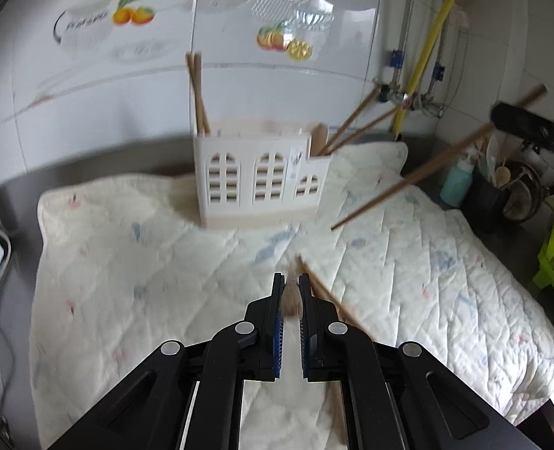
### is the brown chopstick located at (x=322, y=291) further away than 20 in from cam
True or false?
False.

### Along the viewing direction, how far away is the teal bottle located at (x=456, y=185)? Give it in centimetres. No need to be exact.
46 cm.

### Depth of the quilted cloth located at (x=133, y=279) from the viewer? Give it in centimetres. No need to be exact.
26 cm.

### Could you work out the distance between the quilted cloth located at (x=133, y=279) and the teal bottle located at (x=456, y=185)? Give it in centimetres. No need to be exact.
67 cm.

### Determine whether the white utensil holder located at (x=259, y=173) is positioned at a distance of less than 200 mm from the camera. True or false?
False.

